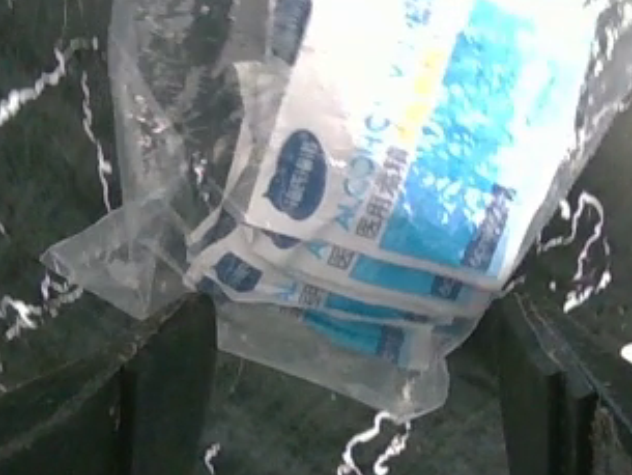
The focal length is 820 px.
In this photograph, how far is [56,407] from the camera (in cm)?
9.3

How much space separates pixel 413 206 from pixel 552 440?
1.84 inches

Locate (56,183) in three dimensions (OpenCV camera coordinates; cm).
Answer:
(-4.9, -1.0, 16.2)

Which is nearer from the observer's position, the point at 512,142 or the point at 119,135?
the point at 512,142

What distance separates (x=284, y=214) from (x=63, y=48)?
0.050 m

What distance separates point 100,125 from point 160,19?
0.025 metres

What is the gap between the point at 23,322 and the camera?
181 mm

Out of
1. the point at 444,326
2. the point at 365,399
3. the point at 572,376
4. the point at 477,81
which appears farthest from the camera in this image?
the point at 365,399

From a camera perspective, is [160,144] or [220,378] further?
[220,378]

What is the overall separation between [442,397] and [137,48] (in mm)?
93

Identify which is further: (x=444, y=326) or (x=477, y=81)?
(x=444, y=326)

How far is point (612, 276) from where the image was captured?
15.7cm

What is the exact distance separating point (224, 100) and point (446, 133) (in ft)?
0.129

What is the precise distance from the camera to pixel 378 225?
0.446 feet

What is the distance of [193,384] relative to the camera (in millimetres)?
134

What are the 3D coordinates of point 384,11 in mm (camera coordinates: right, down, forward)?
(10, -34, 123)

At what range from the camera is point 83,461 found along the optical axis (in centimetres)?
8.5

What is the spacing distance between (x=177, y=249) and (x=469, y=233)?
0.057 m

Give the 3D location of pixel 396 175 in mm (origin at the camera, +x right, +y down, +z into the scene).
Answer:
(13, -10, 131)

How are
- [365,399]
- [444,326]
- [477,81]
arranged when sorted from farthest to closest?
1. [365,399]
2. [444,326]
3. [477,81]

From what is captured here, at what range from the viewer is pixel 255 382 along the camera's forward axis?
0.597 feet

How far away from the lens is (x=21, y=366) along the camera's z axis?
0.187m

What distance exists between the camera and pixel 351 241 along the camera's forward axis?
139mm
